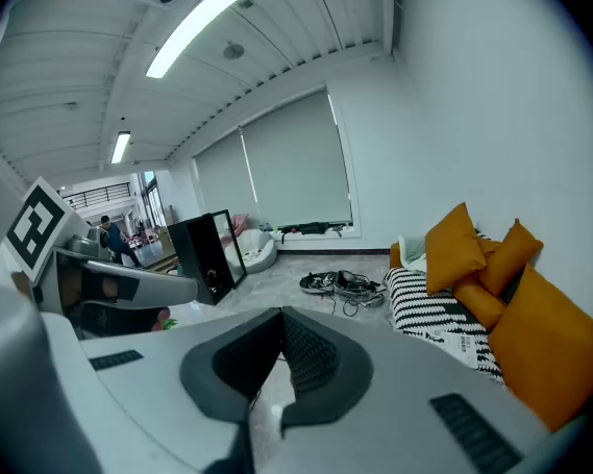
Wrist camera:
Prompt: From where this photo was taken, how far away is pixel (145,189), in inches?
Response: 169.7

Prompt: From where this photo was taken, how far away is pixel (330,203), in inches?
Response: 92.7

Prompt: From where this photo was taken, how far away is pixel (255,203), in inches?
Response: 115.4

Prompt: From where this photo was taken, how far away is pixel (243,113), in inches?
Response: 88.7

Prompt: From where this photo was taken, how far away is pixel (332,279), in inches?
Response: 64.7

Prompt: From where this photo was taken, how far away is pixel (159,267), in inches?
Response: 117.2

